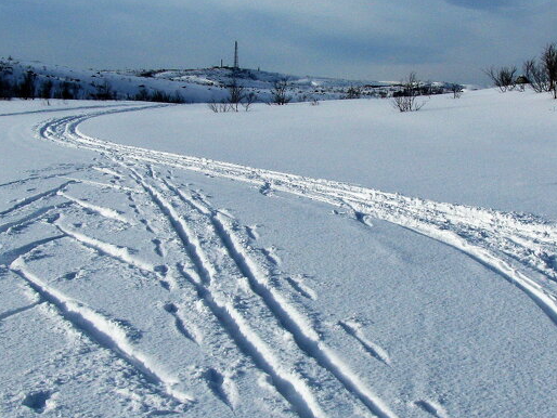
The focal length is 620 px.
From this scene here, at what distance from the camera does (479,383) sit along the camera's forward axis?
2.32 meters

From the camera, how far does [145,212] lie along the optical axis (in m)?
5.41

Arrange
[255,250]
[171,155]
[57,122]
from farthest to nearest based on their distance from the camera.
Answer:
[57,122]
[171,155]
[255,250]

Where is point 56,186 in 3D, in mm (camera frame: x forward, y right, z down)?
(6570, -2199, -221)

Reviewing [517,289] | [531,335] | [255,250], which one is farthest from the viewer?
[255,250]

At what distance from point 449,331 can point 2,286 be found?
2378mm

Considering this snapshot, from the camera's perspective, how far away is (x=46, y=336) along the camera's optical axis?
2.88 meters

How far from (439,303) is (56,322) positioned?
6.10 ft

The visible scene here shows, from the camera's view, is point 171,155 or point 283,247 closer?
point 283,247

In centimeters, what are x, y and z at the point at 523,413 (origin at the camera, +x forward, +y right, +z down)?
(211, 87, 72)

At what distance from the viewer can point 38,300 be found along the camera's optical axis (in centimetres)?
332

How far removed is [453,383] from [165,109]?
69.2ft

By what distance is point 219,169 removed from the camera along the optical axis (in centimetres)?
784

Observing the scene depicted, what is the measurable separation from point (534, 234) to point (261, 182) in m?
3.23

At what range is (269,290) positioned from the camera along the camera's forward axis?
3.38 m

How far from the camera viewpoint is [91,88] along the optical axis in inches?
2298

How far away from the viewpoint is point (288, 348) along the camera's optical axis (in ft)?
8.73

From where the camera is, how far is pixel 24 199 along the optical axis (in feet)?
19.2

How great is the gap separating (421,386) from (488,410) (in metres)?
0.27

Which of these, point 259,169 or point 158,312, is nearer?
point 158,312

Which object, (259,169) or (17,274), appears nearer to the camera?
(17,274)

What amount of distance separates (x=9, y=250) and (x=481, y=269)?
9.84 ft

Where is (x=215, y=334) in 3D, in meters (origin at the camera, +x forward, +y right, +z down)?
(2.85, -0.28, 0.56)
